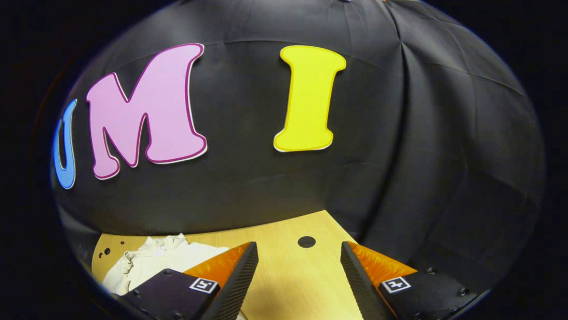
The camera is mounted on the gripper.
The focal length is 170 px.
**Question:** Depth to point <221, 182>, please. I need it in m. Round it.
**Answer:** 0.39m

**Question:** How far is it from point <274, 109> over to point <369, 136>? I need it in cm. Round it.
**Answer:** 30cm

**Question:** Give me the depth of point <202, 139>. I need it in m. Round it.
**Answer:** 0.33m

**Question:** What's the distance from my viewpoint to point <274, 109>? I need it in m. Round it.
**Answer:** 0.35m

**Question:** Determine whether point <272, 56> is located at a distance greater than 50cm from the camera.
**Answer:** nope

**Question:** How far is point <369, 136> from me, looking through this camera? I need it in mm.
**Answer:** 453mm

